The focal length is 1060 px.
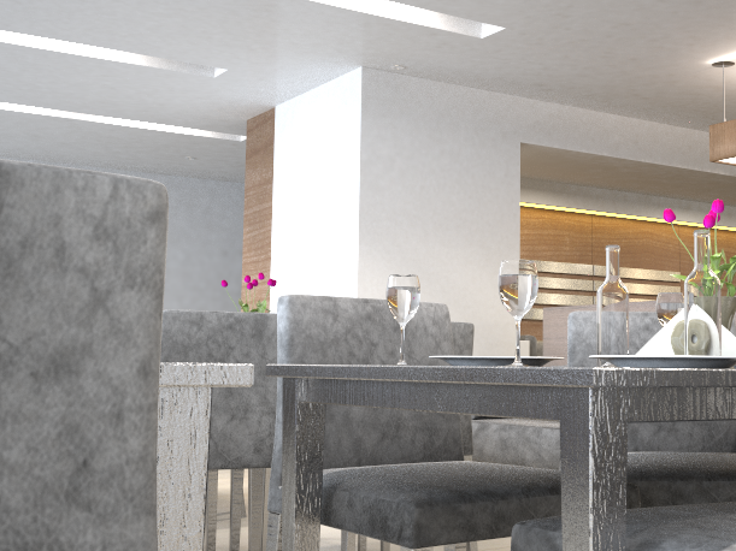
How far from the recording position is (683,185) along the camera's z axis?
881 centimetres

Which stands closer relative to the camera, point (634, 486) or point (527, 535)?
point (527, 535)

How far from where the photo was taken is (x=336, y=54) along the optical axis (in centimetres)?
644

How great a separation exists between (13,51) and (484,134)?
2986 mm

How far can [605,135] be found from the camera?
765cm

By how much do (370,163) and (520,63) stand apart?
1118 millimetres

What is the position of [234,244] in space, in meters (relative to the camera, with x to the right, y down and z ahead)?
(-1.36, -0.32, 11.08)

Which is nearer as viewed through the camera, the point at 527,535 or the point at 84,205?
the point at 84,205

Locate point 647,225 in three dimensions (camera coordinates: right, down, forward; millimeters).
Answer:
(2550, -457, 9553)

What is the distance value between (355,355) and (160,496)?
1.06m

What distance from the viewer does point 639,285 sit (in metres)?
9.43

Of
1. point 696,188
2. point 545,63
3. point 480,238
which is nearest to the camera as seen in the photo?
point 545,63

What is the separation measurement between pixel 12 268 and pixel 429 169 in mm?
6257

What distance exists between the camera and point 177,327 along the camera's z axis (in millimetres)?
2555

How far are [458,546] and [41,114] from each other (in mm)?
6985

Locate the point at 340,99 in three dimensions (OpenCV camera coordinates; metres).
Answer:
(-0.18, -1.14, 6.90)

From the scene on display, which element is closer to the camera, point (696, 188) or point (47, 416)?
point (47, 416)

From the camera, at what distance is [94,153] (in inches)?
384

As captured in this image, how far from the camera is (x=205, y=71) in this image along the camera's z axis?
703 centimetres

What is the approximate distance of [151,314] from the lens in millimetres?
742

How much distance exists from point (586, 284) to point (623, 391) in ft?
26.9

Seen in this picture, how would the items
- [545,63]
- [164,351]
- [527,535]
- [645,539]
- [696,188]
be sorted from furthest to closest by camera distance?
[696,188] → [545,63] → [164,351] → [527,535] → [645,539]

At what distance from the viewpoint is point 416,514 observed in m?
1.48
